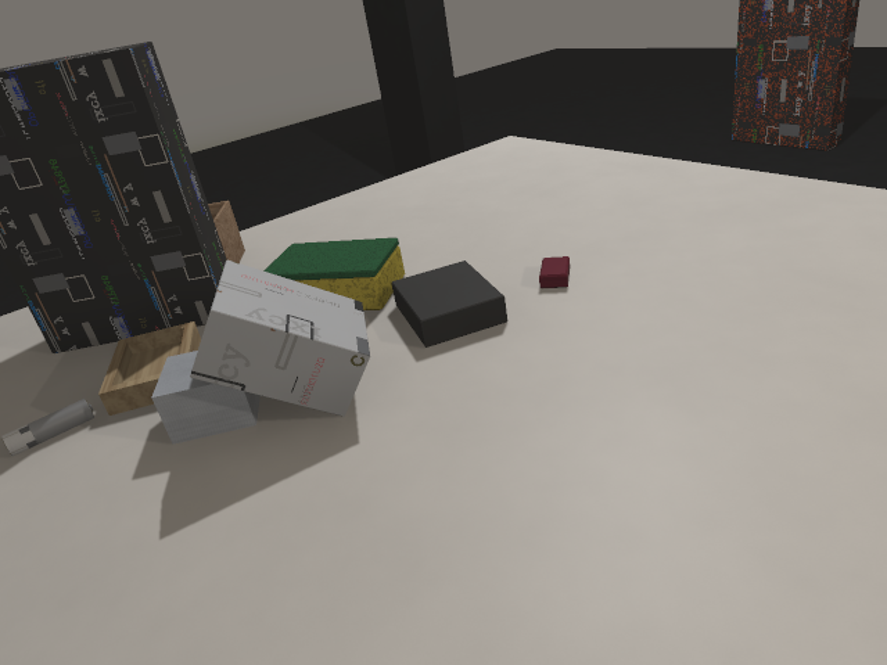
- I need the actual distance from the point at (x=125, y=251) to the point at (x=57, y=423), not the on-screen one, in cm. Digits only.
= 14.2
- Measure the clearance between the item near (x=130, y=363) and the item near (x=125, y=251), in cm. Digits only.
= 2.7
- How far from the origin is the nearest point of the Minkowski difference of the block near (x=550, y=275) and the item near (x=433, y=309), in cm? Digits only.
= 4.1
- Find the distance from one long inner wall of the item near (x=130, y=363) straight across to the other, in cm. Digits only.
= 4.2
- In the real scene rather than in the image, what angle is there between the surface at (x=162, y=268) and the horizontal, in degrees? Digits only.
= 90
